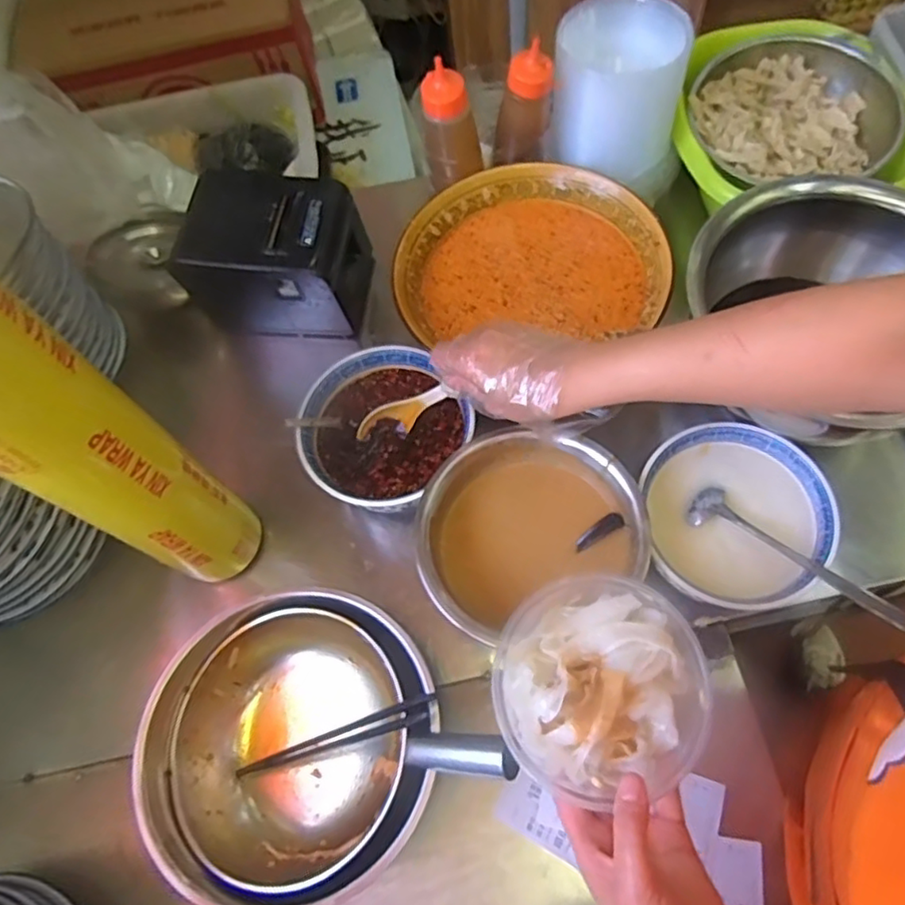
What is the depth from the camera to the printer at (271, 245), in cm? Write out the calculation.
Opposite edges: (168, 264), (375, 262)
Real size across the view ≈ 25.0 cm
Size in the image = √((375 − 168)² + (264 − 262)²) = 207 px
Focal length ≈ 620 px
Distance = focal length × real size ÷ size in the image = 620 × 25.0 ÷ 207 = 74.9 cm
